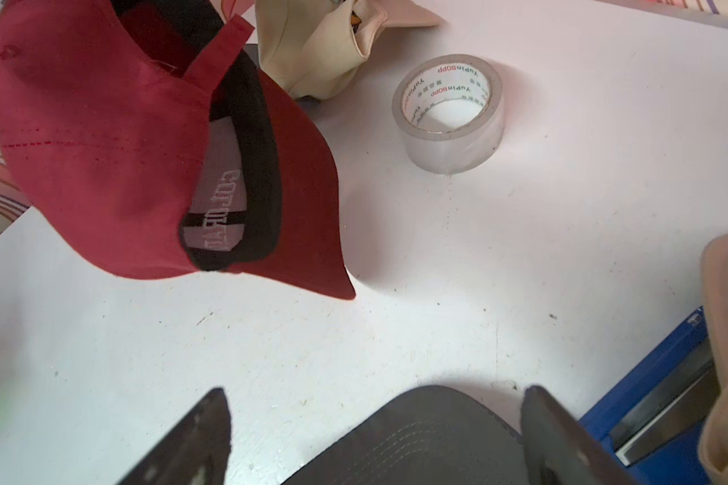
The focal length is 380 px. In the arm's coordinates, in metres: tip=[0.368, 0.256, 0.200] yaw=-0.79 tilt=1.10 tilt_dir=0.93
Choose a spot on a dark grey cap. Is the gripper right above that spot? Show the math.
Dark grey cap: pixel (412, 457)
Going straight down, the gripper lands at: (457, 451)
Error right in the picture ~ -0.028 m
Error up in the picture ~ -0.002 m
Picture right, in the arm's axes = (cos(yaw), sin(yaw)) = (cos(-0.79), sin(-0.79)) = (0.704, -0.710)
Picture up, in the arm's axes = (-sin(yaw), cos(yaw)) = (0.710, 0.704)
Move = error right * picture right + error up * picture up = -0.028 * (0.704, -0.710) + (-0.002) * (0.710, 0.704) = (-0.021, 0.018) m
Target = tip + move = (0.368, 0.256) + (-0.021, 0.018) = (0.347, 0.274) m
Distance to move = sqrt((-0.021)**2 + 0.018**2) = 0.028 m
Lined up (within 0.02 m)? 0.028 >= 0.02, so no
